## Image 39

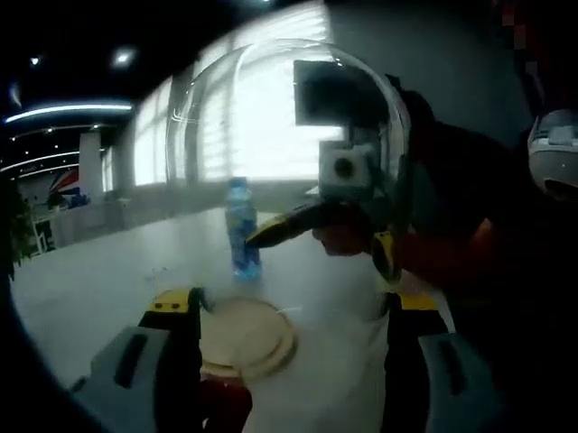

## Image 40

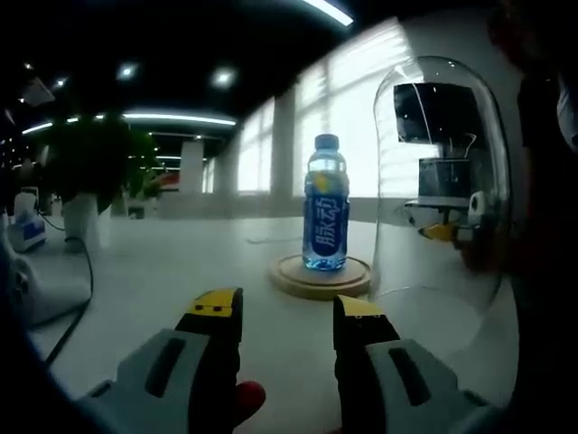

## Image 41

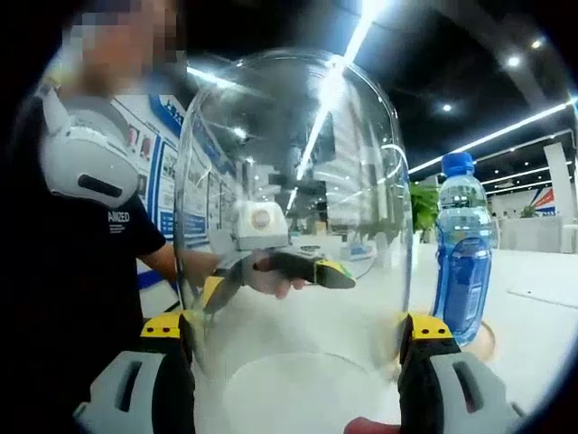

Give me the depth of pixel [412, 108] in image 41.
The depth is 90.6 in.
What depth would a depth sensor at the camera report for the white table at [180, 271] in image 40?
Its depth is about 10.5 in.
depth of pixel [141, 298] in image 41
It's about 45.0 in away.
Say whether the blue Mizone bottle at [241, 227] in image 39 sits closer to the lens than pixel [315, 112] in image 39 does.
Yes.
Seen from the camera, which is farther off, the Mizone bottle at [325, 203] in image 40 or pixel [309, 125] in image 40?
I think pixel [309, 125] in image 40.
